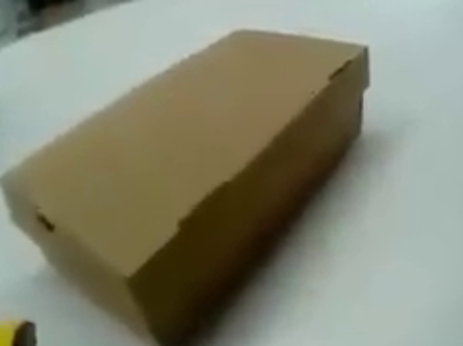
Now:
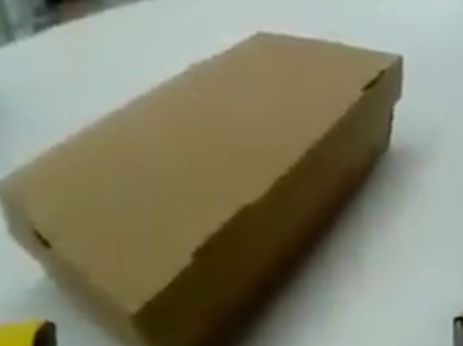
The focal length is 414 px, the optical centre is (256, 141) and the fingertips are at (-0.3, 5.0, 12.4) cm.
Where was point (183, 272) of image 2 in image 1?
[172, 239]
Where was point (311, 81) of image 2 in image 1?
[283, 72]
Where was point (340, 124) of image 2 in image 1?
[309, 110]
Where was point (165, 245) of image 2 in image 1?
[154, 217]
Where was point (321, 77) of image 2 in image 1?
[292, 68]
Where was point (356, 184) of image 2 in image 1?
[329, 168]
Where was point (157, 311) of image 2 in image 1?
[149, 276]
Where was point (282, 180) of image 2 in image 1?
[257, 160]
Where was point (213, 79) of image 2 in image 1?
[193, 76]
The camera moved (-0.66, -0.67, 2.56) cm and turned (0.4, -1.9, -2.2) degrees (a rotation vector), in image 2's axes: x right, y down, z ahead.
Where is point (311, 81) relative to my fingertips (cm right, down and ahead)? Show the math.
Match in image 1: (283, 72)
Lens distortion: small
With the camera's turn undone = (283, 72) rotated by (-0.4, 1.9, 2.2) degrees = (299, 76)
Shift in x = 299 - 311 = -12 px
Pixels from centre = 299 - 256 = 43 px
Depth = (focal length × move right - pixels from centre × move ahead) / shift = (414 × (-0.66) - 43 × 2.56) / (-12) = (-273.24 - 110.08) / (-12) = -383.32 / (-12) = 31.9 cm
Right of the camera = (x - centre x) × depth / focal length = (311 - 256) × 31.9 / 414 = 4.2 cm
Down from the camera = (y - centre y) × depth / focal length = (81 - 141) × 31.9 / 414 = -4.6 cm
Offset = (right, down, depth) - fingertips = (4.2, -4.6, 31.9) - (-0.3, 5.0, 12.4) = (4.5, -9.6, 19.5) cm
Would the fingertips close on that exact spot? no
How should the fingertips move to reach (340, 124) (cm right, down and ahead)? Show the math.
Match in image 1: (309, 110)
Lens distortion: too large to triangulate
Depth by eye ≈ 26.6 cm
Right of the camera = (x - centre x) × depth / focal length = (340 - 256) × 26.6 / 414 = 5.4 cm
Down from the camera = (y - centre y) × depth / focal length = (124 - 141) × 26.6 / 414 = -1.1 cm
Offset = (right, down, depth) - fingertips = (5.4, -1.1, 26.6) - (-0.3, 5.0, 12.4) = (5.7, -6.1, 14.2) cm
Would the fingertips close on that exact spot? no
